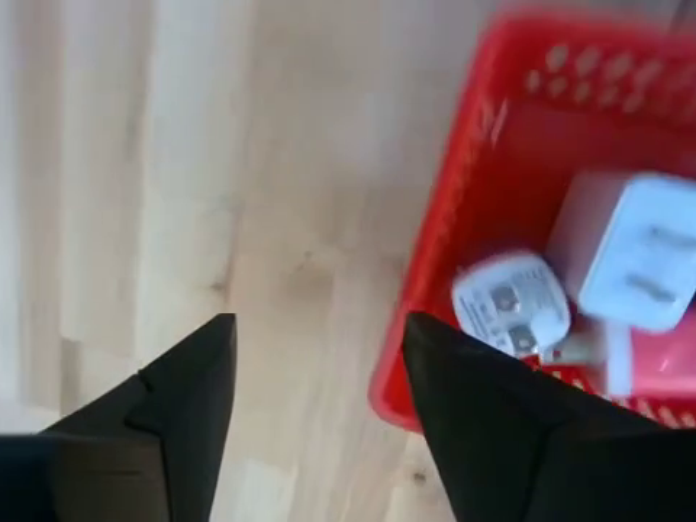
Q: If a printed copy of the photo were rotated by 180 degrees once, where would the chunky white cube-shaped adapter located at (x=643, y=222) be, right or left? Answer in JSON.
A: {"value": "left"}
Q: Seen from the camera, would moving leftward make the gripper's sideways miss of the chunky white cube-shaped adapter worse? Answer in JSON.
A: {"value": "yes"}
